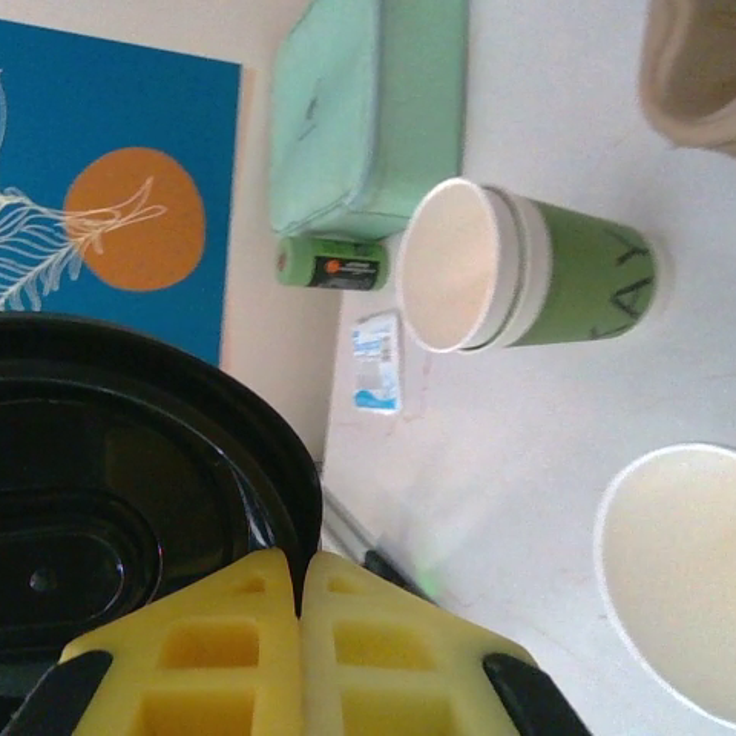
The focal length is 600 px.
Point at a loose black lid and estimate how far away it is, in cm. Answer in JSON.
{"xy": [32, 506], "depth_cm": 9.5}
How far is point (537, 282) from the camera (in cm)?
28.1
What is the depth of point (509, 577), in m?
0.44
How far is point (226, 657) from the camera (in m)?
0.07
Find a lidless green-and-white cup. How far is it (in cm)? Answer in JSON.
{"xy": [692, 583], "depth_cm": 23.2}
